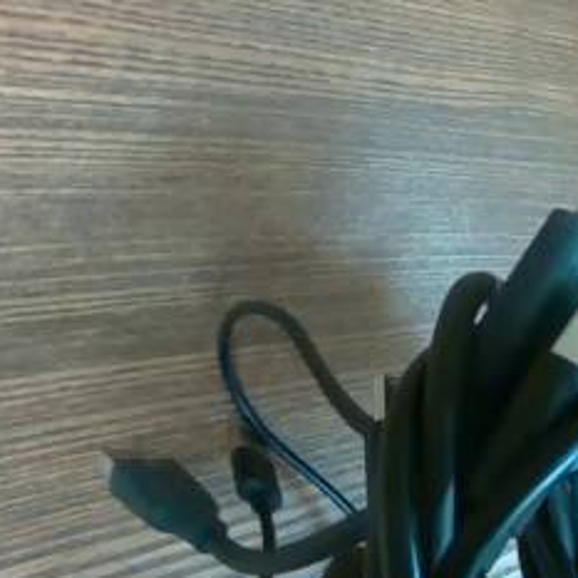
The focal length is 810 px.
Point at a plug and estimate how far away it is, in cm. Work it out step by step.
Position in the image: (152, 487)
Edge pixels: (120, 459), (218, 540)
Size in the image = √((218 - 120)² + (540 - 459)²) = 127 px
Actual size ≈ 3.6 cm
Distance = focal length · actual size / size in the image = 810 · 3.6 / 127 = 23.0 cm
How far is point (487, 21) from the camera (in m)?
0.328
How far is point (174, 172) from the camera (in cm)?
23.6
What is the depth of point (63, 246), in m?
0.214
